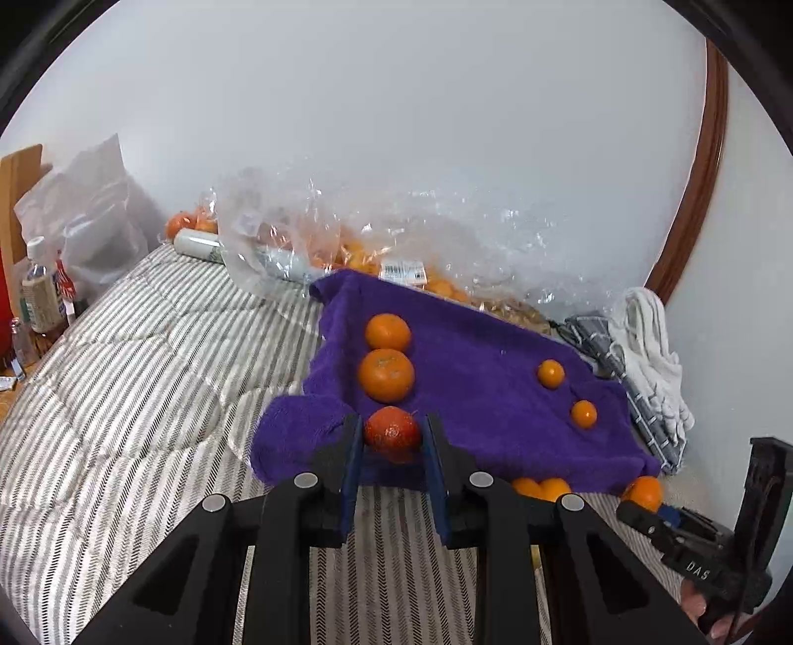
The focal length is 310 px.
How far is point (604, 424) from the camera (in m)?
0.286
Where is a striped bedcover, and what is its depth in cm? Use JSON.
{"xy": [136, 419], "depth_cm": 13.4}
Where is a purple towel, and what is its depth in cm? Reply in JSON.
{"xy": [475, 363], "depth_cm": 31.4}
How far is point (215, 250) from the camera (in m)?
0.288
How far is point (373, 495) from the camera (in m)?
0.165
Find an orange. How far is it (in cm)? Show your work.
Location: (386, 375)
Edge pixels: (358, 376), (414, 376)
Size in the image = 414 - 358 = 56 px
Real size: about 4.1 cm
Depth = focal length * real size / size in the image = 310 * 4.1 / 56 = 22.7 cm
